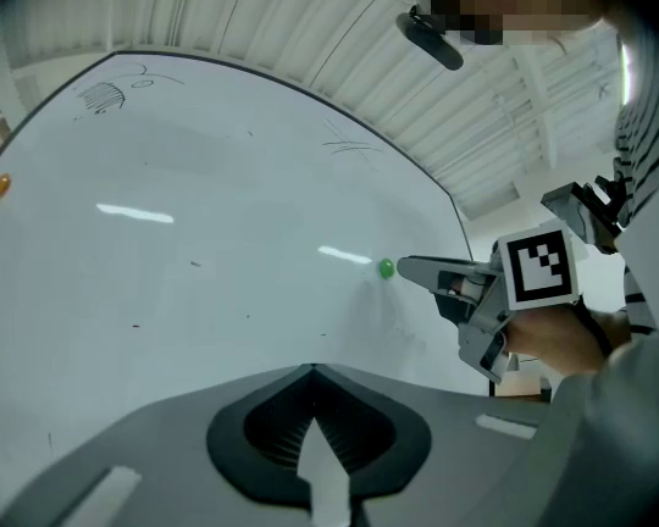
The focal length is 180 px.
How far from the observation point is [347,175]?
0.315 m

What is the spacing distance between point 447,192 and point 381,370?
0.837 metres

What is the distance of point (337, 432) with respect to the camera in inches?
3.00

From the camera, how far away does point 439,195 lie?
0.631m

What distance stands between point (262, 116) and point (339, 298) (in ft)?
1.039

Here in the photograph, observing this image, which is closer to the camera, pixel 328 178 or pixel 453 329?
pixel 328 178

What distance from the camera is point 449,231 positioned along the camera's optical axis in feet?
1.800

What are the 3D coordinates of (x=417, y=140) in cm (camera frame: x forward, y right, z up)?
(193.3, 107.7, 148.7)

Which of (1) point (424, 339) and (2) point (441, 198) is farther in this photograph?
(2) point (441, 198)

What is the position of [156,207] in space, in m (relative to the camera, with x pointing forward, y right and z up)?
(0.132, -0.164, 0.057)

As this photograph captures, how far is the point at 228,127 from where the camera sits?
0.210m

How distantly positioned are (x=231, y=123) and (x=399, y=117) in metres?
2.198

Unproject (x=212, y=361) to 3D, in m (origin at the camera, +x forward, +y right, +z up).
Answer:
(0.121, -0.094, -0.080)

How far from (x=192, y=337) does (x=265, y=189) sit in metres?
0.178

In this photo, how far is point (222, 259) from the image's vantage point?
0.155 meters

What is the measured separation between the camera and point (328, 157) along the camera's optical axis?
1.002 feet

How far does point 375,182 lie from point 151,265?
15.16 inches

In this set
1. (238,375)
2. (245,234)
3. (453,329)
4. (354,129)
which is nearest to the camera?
(238,375)

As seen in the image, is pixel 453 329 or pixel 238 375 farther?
pixel 453 329

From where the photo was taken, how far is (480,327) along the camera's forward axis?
146mm

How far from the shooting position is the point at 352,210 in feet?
0.934

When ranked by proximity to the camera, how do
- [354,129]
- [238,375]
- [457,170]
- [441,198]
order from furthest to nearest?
[457,170]
[441,198]
[354,129]
[238,375]

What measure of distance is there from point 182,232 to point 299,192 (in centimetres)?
15.1
